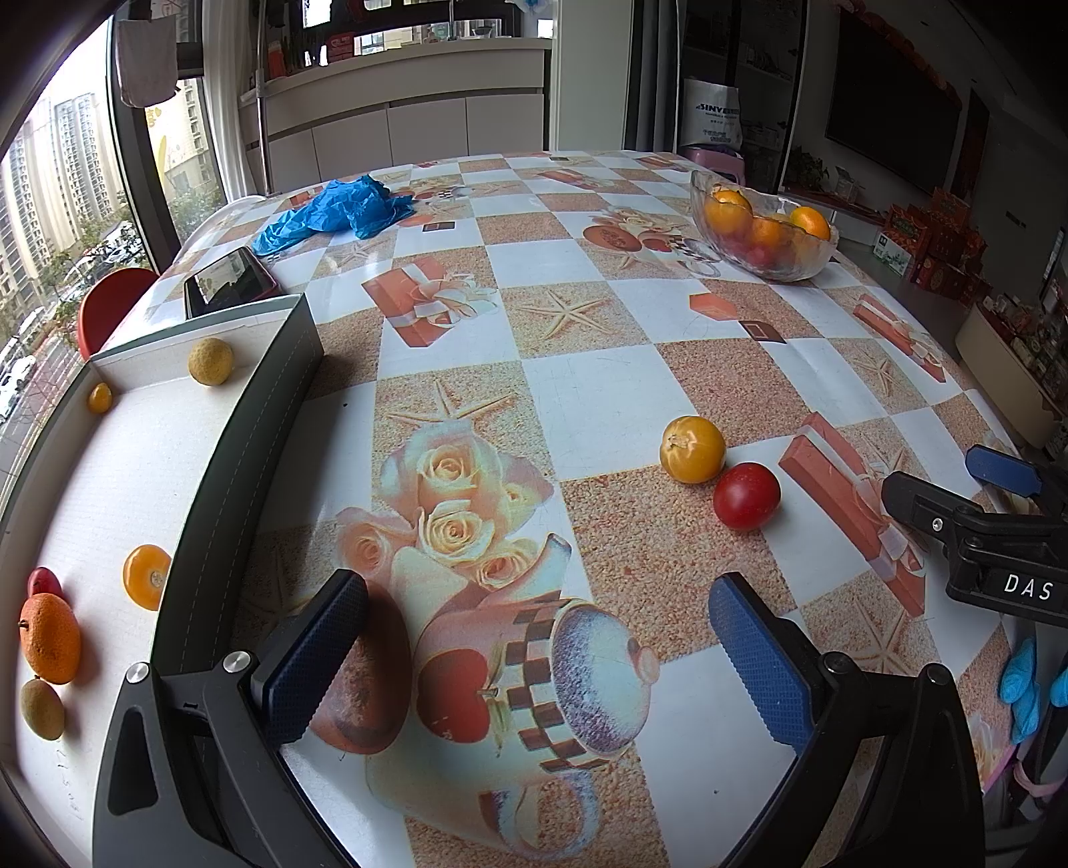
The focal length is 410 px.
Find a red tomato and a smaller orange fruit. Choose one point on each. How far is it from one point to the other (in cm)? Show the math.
Red tomato: at (747, 493), depth ≈ 11.4 cm
Smaller orange fruit: at (691, 447), depth ≈ 12.4 cm
Gap across the image ≈ 2.0 cm
Depth gap = 12.4 − 11.4 = 1.0 cm
Distance = √(gap across the image² + depth gap²) = √(2.0² + 1.0²) = 2.2 cm
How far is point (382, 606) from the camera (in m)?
0.109
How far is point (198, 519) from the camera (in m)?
0.088
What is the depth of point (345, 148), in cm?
105.8
